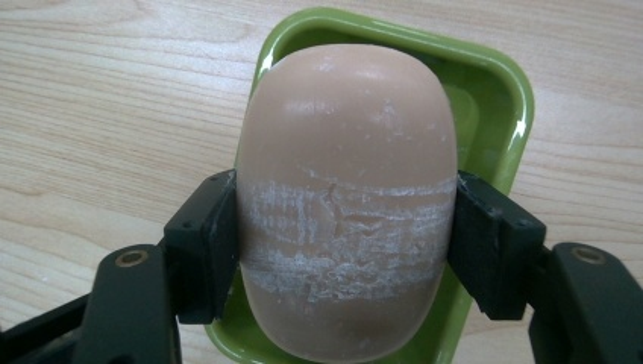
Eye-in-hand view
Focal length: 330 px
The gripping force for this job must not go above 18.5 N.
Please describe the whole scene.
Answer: A dark two-fingered gripper has its jaws on either side of a tan, rounded bar with whitish scuff marks across it. The bar is above a shiny green tray. The tray sits on a light surface with a wood-grain look.
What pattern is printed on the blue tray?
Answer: The tray is green and has no visible pattern.
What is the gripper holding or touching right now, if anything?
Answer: A tan, rounded bar that looks like soap
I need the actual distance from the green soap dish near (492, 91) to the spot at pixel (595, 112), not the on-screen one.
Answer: 6.0 cm
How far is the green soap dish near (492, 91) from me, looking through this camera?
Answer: 11.1 cm
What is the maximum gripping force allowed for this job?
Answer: 18.5 N
